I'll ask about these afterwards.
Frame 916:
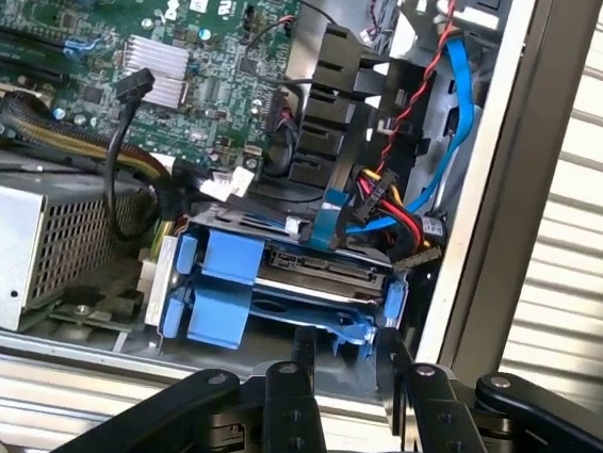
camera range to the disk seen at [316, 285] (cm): 21.5
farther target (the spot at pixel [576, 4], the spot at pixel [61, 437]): spot at pixel [61, 437]
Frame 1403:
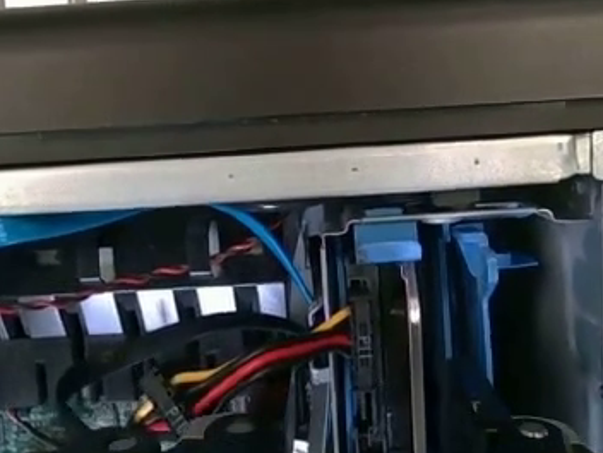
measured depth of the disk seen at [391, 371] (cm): 18.2
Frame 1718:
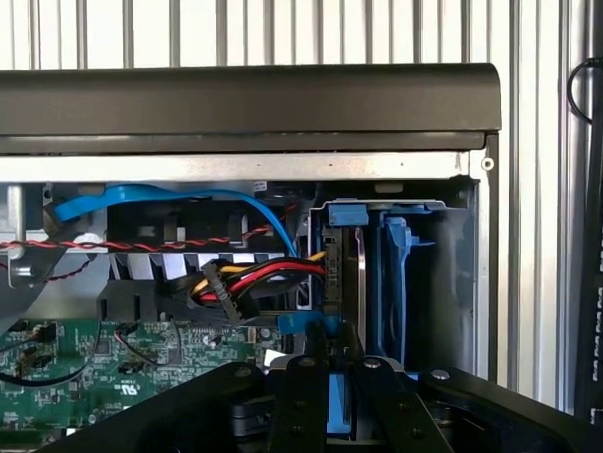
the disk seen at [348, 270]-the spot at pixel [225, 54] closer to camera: disk seen at [348, 270]
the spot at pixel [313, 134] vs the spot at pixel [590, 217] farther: spot at pixel [590, 217]
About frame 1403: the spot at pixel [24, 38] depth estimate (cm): 15.5
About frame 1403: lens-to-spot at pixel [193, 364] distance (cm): 23.7
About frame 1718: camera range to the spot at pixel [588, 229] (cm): 31.6
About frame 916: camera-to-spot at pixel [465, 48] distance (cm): 21.4
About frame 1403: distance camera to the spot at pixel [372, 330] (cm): 17.7
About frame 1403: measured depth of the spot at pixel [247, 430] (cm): 11.0
